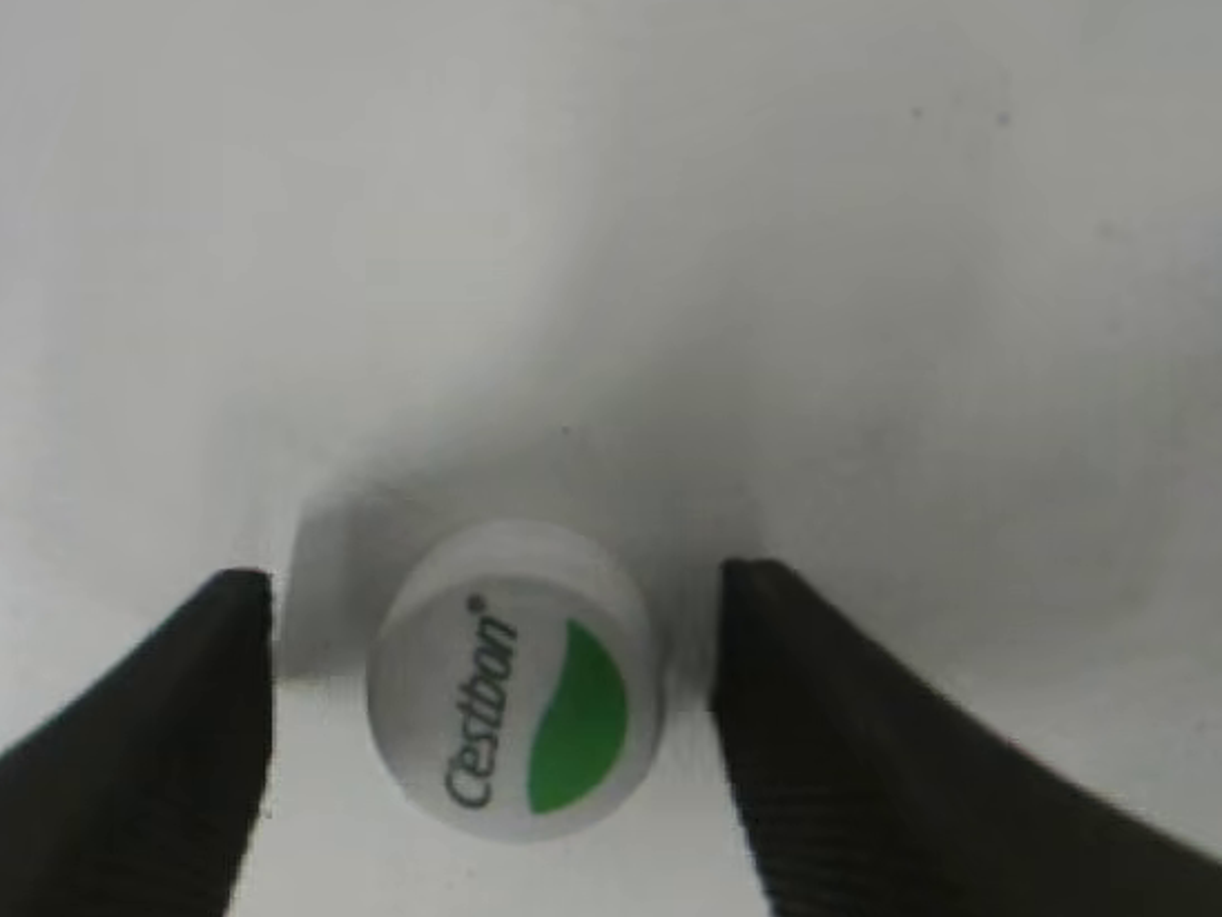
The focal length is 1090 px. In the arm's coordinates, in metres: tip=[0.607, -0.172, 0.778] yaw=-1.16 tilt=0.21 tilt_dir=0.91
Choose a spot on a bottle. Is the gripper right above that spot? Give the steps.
Bottle: at (516, 661)
Going straight down, the gripper lands at: (502, 650)
Error right in the picture ≈ 0.003 m
Error up in the picture ≈ 0.003 m
Picture right, in the arm's axes = (cos(yaw), sin(yaw)) = (cos(-1.16), sin(-1.16)) = (0.399, -0.917)
Picture up, in the arm's axes = (-sin(yaw), cos(yaw)) = (0.917, 0.399)
Move = error right × picture right + error up × picture up = 0.003 × (0.399, -0.917) + 0.003 × (0.917, 0.399) = (0.004, -0.002) m
Goal = tip + move = (0.607, -0.172) + (0.004, -0.002) = (0.611, -0.174) m
Distance to move = √(0.004² + (-0.002)²) = 0.004 m
Lined up (within 0.02 m)? 0.004 < 0.02, so yes
